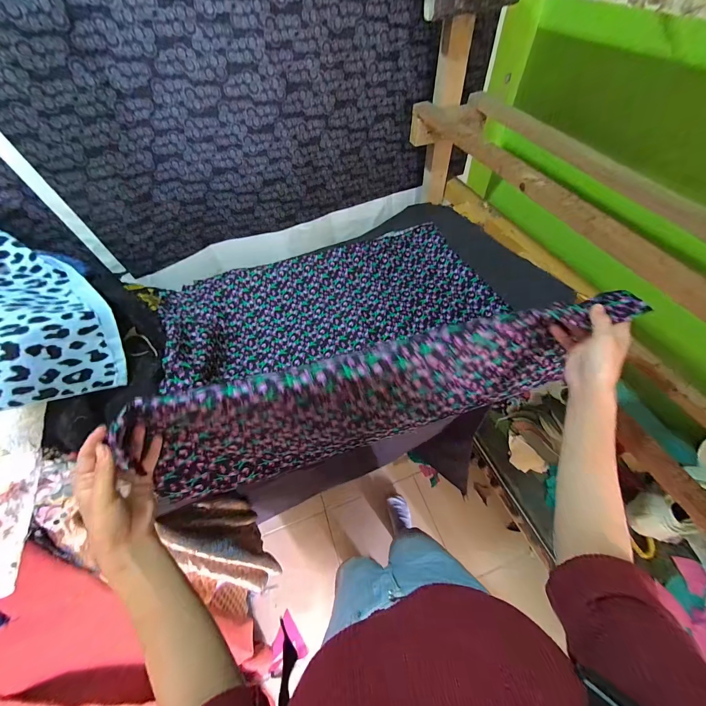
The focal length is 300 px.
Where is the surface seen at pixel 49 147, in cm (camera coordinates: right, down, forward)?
(-56.0, -38.0, 54.7)

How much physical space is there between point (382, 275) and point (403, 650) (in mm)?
638

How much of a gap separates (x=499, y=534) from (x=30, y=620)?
124.9 centimetres

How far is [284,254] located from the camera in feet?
2.913

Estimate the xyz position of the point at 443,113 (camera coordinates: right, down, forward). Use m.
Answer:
(0.203, -0.538, 0.666)

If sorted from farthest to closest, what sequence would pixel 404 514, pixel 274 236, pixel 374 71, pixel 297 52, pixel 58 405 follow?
pixel 404 514, pixel 274 236, pixel 374 71, pixel 297 52, pixel 58 405

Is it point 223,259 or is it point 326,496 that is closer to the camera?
point 223,259

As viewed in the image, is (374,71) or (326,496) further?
(326,496)

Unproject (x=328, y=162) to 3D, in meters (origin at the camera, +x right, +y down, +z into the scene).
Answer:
(-0.064, -0.505, 0.785)

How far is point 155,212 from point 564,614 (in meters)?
1.011

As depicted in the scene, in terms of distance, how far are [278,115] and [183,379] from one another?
0.610 metres

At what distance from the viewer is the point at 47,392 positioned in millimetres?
395

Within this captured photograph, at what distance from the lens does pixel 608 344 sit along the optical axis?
36.1 centimetres

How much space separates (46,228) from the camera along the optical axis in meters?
0.627

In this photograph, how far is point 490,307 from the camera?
2.016ft

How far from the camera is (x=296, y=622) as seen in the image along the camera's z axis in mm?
1023

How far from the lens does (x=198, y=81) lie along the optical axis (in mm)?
578

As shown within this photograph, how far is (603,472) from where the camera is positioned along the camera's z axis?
13.84 inches

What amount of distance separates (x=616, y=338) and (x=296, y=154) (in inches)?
29.75

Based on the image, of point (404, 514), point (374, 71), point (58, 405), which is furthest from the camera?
point (404, 514)

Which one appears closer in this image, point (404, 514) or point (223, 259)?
point (223, 259)

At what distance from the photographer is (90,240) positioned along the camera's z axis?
68.4cm

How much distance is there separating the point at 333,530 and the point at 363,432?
955mm
